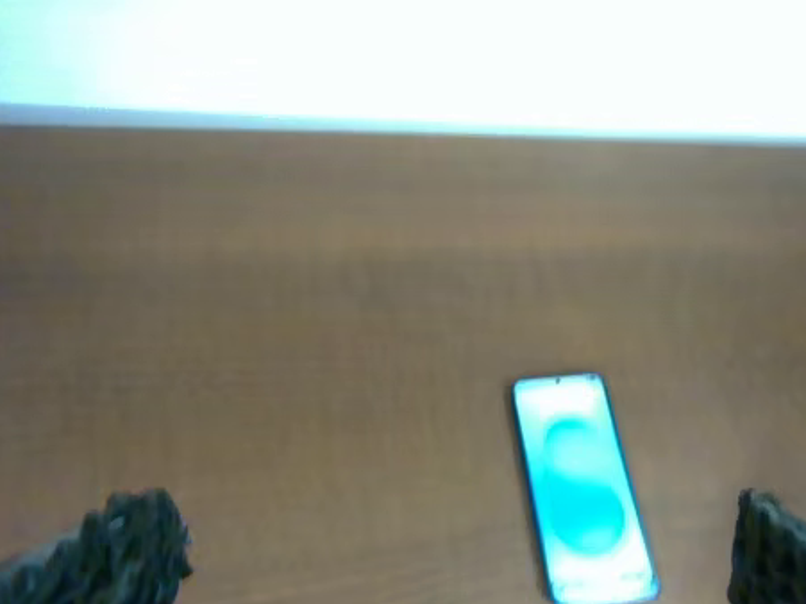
How far is the phone at <588, 526> laterally from where the fingertips are? Use a full sentence.
=> Relative to the jaws, the side-to-side position of the phone at <588, 526> is 8.3 centimetres to the right.
How deep is the phone at <588, 526> relative to the fingertips, in the gripper's pointing direction? Use a full sentence.
=> The along-axis distance from the fingertips to the phone at <588, 526> works out to 22.8 centimetres.
